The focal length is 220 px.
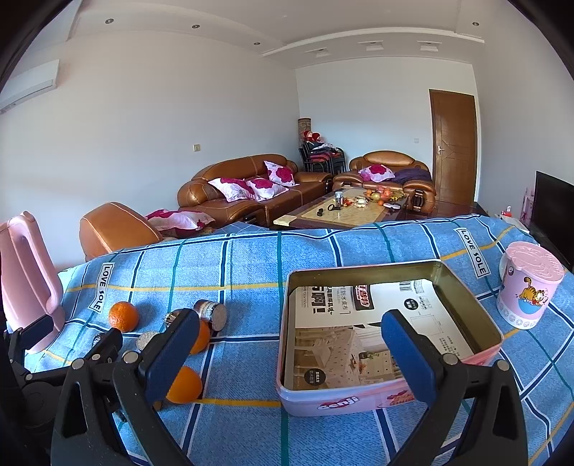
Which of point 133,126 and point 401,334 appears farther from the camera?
point 133,126

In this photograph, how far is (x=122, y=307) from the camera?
0.225 metres

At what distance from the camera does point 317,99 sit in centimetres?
370.4

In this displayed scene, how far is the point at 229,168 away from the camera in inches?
101.04

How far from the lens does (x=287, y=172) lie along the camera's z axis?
3.089 meters

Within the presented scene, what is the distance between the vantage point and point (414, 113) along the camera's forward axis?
2.958m

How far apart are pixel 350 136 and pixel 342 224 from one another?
10.345ft

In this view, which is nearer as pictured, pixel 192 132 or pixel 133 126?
pixel 133 126

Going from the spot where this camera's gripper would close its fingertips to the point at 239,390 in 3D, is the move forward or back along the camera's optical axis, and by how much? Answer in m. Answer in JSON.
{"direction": "forward", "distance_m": 0.036}

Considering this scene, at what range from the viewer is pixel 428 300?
0.773ft

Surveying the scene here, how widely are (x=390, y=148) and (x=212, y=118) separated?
3.047 meters

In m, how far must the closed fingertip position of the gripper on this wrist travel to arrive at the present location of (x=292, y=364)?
0.094

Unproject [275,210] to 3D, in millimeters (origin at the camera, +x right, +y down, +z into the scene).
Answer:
(-142, -377, 2258)

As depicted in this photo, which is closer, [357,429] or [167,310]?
[357,429]

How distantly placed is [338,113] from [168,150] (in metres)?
3.196

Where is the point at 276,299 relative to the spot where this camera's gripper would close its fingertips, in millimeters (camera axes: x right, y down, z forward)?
(-18, 31, 148)

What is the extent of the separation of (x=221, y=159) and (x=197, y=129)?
0.549m

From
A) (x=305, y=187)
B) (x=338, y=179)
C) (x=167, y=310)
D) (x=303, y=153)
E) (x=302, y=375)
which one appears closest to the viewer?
(x=302, y=375)

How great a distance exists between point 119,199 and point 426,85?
16.101ft

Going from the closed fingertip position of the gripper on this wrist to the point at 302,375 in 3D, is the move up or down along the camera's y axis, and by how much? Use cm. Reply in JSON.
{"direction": "down", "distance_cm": 8.0}

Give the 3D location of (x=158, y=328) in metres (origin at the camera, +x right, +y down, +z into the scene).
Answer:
(-0.171, 0.107, 0.237)

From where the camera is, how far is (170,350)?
74mm

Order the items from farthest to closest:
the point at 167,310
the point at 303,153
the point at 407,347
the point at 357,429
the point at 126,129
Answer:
the point at 303,153, the point at 126,129, the point at 167,310, the point at 357,429, the point at 407,347

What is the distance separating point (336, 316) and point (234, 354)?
0.394 feet

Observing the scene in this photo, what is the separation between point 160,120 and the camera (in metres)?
1.850

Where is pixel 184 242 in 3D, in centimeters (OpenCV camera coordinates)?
(-16.8, -0.7, 32.6)

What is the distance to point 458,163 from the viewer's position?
292.6 centimetres
